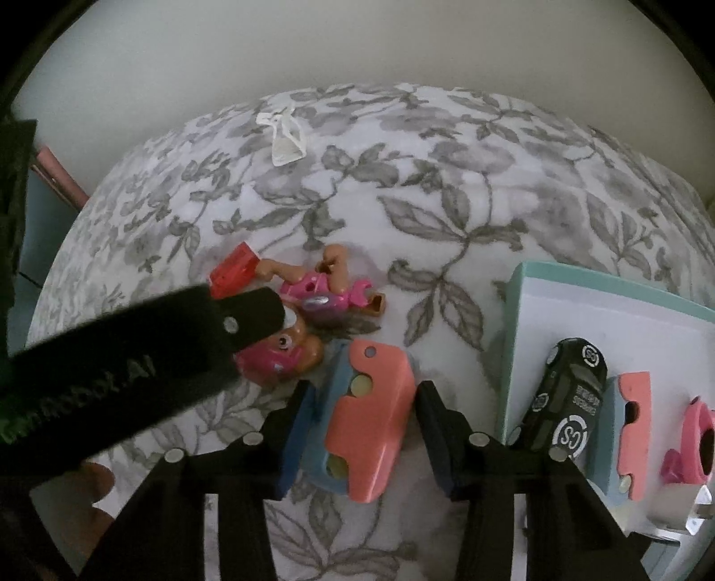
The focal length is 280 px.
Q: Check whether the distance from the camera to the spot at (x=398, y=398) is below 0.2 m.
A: yes
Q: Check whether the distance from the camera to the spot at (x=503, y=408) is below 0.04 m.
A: no
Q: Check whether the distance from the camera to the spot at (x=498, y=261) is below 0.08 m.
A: no
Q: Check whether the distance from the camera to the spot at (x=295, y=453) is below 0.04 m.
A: no
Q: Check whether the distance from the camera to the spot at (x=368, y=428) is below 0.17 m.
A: yes
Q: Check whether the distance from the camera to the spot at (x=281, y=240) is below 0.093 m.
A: no
